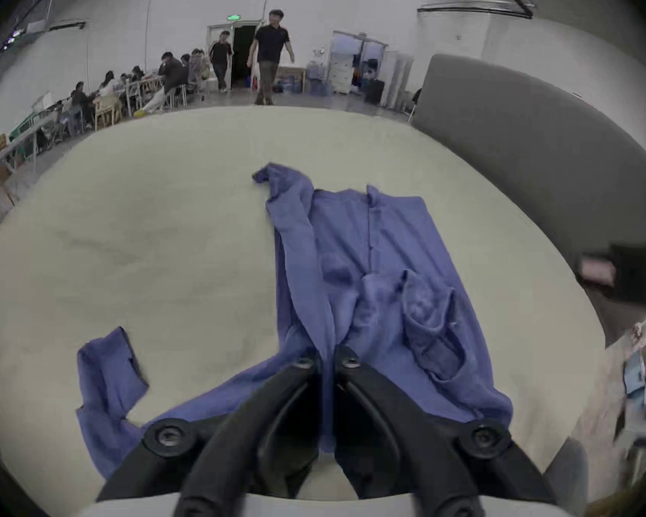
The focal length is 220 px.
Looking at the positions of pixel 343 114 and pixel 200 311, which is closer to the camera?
pixel 200 311

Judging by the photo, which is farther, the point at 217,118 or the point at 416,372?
the point at 217,118

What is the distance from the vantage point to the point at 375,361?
5.66 inches

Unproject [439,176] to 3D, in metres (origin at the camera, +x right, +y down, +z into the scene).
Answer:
(0.350, -0.245, 0.566)

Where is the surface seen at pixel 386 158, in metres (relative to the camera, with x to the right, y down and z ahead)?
(0.185, -0.289, 0.573)

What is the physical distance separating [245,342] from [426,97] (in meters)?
1.406

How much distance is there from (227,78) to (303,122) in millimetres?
6439

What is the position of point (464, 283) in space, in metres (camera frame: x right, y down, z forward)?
(0.215, 0.040, 0.287)

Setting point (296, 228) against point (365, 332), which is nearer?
point (365, 332)

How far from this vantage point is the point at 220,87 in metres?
4.358

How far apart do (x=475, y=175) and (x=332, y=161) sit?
2.016ft

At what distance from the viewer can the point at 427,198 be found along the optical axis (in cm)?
44.5

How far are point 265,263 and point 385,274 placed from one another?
0.146 m

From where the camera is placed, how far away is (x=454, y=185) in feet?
1.781

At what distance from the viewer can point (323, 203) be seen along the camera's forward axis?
0.333m

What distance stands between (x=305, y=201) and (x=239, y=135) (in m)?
0.429

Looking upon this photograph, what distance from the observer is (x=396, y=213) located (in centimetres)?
35.8

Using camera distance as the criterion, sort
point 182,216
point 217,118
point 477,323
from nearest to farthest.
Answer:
point 477,323 → point 182,216 → point 217,118

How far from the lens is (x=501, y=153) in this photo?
23.74 inches

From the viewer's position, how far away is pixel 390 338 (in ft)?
0.517

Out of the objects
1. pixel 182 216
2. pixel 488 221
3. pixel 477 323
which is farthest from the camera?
pixel 488 221

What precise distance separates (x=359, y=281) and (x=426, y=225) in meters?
0.192

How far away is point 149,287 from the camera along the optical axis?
20.5 centimetres
